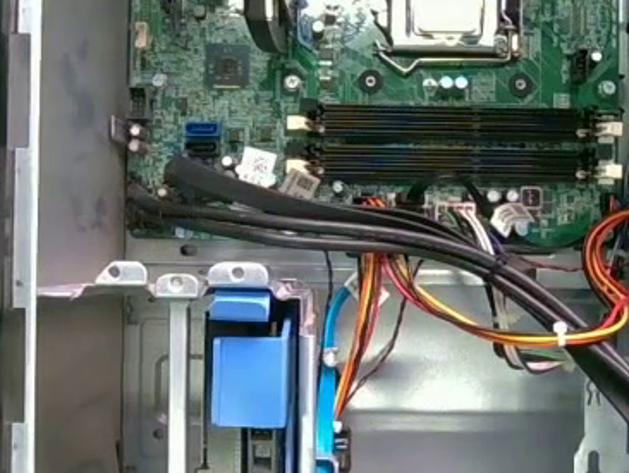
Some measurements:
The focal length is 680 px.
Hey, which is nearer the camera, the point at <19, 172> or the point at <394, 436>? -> the point at <19, 172>
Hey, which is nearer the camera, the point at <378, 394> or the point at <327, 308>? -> the point at <327, 308>
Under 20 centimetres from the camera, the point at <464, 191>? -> no
